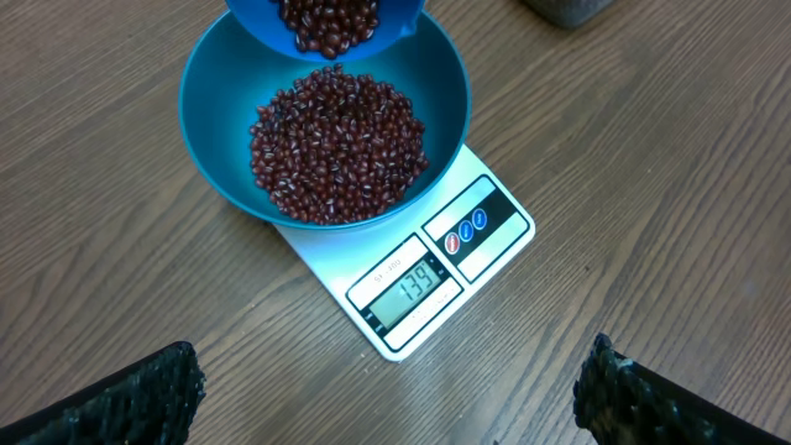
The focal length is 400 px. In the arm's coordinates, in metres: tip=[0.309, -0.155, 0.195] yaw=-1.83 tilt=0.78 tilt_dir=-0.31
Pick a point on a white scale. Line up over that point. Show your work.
White scale: pixel (402, 267)
Going straight down, the gripper lands at: (380, 359)
Gap right in the image ~ 0.013 m
Gap up in the image ~ 0.063 m
Image right, in the arm's axes = (cos(yaw), sin(yaw)) = (cos(-1.83), sin(-1.83)) = (-0.256, -0.967)
Image up, in the arm's axes = (-sin(yaw), cos(yaw)) = (0.967, -0.256)
Move = gap right * image right + gap up * image up = 0.013 * (-0.256, -0.967) + 0.063 * (0.967, -0.256) = (0.058, -0.029) m
New position = tip + move = (0.309, -0.155) + (0.058, -0.029) = (0.367, -0.184) m
Distance to move = sqrt(0.058**2 + (-0.029)**2) = 0.065 m
Lined up already (within 0.02 m)? 0.065 >= 0.02, so no
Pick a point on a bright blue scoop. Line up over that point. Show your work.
Bright blue scoop: pixel (402, 29)
Going straight down, the gripper lands at: (380, 359)
Gap right in the image ~ 0.004 m
Gap up in the image ~ 0.148 m
Image right, in the arm's axes = (cos(yaw), sin(yaw)) = (cos(-1.83), sin(-1.83)) = (-0.256, -0.967)
Image up, in the arm's axes = (-sin(yaw), cos(yaw)) = (0.967, -0.256)
Move = gap right * image right + gap up * image up = 0.004 * (-0.256, -0.967) + 0.148 * (0.967, -0.256) = (0.142, -0.042) m
New position = tip + move = (0.309, -0.155) + (0.142, -0.042) = (0.451, -0.197) m
Distance to move = sqrt(0.142**2 + (-0.042)**2) = 0.148 m
Lined up already (within 0.02 m)? 0.148 >= 0.02, so no
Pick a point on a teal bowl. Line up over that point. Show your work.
Teal bowl: pixel (237, 69)
Going straight down, the gripper lands at: (380, 359)
Gap right in the image ~ -0.101 m
Gap up in the image ~ 0.182 m
Image right, in the arm's axes = (cos(yaw), sin(yaw)) = (cos(-1.83), sin(-1.83)) = (-0.256, -0.967)
Image up, in the arm's axes = (-sin(yaw), cos(yaw)) = (0.967, -0.256)
Move = gap right * image right + gap up * image up = -0.101 * (-0.256, -0.967) + 0.182 * (0.967, -0.256) = (0.202, 0.051) m
New position = tip + move = (0.309, -0.155) + (0.202, 0.051) = (0.511, -0.104) m
Distance to move = sqrt(0.202**2 + 0.051**2) = 0.208 m
Lined up already (within 0.02 m)? 0.208 >= 0.02, so no
